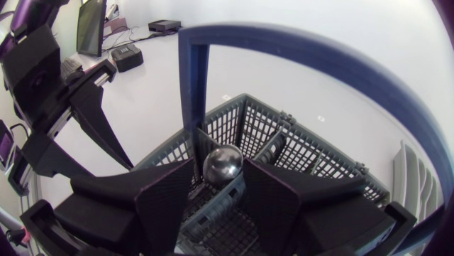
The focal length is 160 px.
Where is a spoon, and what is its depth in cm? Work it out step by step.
Position in the image: (221, 163)
Edge pixels: (214, 149), (230, 180)
Span in the image = √((230 - 214)² + (180 - 149)²) = 35 px
True span ≈ 3.2 cm
Depth = focal length · true span / span in the image = 160 · 3.2 / 35 = 14.6 cm
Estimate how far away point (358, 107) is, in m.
0.376
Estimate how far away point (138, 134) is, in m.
0.289
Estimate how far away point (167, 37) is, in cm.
74.7
